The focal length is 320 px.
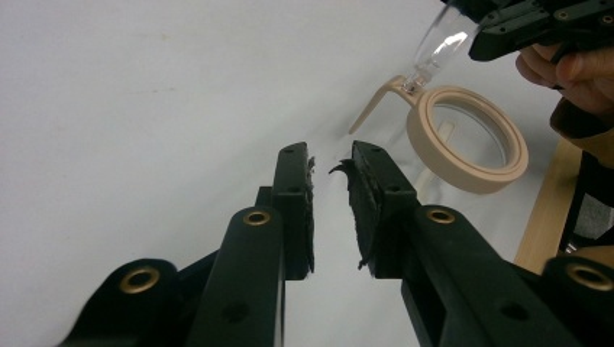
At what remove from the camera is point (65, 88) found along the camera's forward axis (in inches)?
9.61

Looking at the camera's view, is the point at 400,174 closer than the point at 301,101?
Yes

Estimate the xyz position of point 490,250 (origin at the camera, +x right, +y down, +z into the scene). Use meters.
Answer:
(0.037, 0.016, 0.063)

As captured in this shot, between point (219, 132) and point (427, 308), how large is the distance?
22.8 cm

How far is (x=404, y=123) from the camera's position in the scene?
33.5 centimetres

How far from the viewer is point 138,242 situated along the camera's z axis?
19.9cm

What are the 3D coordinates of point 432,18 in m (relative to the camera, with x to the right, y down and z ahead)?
(0.194, -0.242, 0.485)

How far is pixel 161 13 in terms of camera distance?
1.055ft

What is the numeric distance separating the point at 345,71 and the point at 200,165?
0.20 m

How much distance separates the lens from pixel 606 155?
11.97 inches

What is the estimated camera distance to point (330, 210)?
253mm

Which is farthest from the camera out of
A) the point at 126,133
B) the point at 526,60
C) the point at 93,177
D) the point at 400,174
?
the point at 526,60

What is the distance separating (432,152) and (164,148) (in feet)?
0.63

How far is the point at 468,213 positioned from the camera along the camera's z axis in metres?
0.29

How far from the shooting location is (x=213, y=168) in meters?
0.24

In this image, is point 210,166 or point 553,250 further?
point 553,250

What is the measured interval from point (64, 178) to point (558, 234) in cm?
42.6
